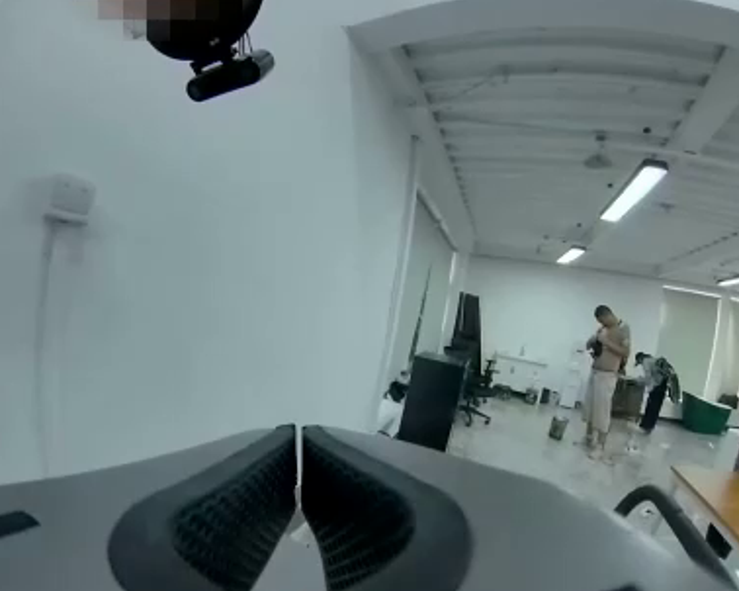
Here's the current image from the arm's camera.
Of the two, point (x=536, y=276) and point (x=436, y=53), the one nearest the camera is point (x=436, y=53).
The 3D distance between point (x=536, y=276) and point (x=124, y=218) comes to 5.9 metres.
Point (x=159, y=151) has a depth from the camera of 0.5 metres.
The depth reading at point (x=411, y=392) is 2.4 metres.
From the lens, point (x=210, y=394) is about 0.8 metres away.
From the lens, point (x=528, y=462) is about 3.0 metres away.
